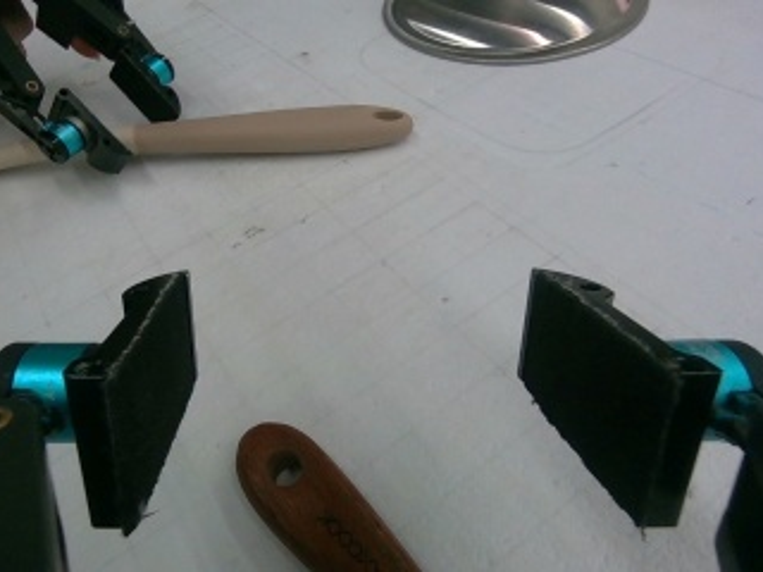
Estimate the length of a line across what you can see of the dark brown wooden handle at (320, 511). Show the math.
Physical size ≈ 2.3 cm
Edge pixels: (283, 544), (354, 483)
Apparent size = sqrt((354 - 283)^2 + (544 - 483)^2) = 94 px
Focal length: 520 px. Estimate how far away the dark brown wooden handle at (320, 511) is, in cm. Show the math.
Distance from the camera = focal length * physical size / apparent size = 520 * 2.3 / 94 = 12.7 cm
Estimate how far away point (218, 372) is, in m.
0.176
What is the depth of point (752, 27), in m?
0.253
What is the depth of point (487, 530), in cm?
13.3
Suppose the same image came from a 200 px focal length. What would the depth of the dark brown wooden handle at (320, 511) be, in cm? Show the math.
Distance from the camera = focal length * physical size / apparent size = 200 * 2.3 / 94 = 4.9 cm
